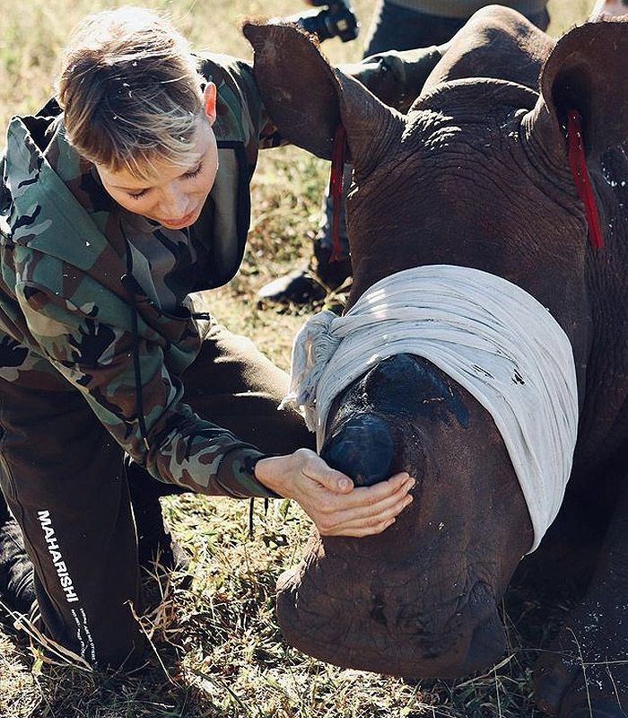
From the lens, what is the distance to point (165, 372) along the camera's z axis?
351 centimetres

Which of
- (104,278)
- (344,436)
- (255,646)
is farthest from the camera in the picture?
(255,646)

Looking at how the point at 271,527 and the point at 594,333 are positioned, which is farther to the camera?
the point at 271,527

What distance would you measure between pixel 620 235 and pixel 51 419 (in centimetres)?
188

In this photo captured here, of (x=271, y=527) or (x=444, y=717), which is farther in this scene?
(x=271, y=527)

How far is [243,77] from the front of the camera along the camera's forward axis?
4008 millimetres

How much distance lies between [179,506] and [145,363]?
1.40 meters

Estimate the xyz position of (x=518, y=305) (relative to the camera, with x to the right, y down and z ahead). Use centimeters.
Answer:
(53, -14, 312)

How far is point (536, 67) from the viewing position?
3768 mm

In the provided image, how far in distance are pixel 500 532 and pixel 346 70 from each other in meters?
1.94

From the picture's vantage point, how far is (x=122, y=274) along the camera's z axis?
3.42 meters

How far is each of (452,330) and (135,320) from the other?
957 mm

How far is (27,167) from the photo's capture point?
11.6 ft

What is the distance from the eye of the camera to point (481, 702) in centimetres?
375

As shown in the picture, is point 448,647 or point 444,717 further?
point 444,717

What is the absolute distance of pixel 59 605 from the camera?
404cm

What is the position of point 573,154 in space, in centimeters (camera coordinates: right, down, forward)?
(71, -56, 331)

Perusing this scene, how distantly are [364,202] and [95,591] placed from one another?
157 cm

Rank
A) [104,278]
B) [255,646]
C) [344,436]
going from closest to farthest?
[344,436] < [104,278] < [255,646]

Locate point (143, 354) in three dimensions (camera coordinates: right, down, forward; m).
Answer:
(-0.49, -0.01, 3.47)

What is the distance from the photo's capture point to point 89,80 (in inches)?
121

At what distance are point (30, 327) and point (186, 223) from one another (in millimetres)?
548

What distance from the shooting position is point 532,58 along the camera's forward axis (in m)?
3.80
